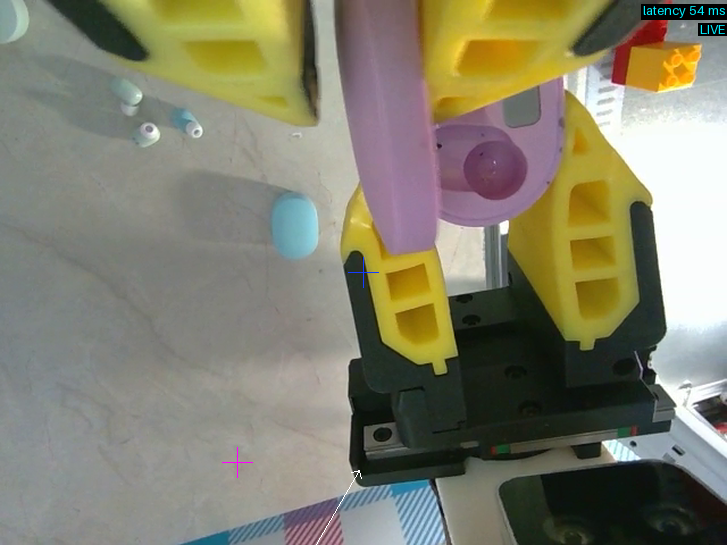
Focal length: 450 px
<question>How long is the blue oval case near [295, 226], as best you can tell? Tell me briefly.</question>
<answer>I'd guess 61 mm.</answer>
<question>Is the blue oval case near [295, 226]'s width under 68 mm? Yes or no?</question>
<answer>yes</answer>
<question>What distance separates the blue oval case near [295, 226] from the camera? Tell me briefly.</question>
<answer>394 mm.</answer>
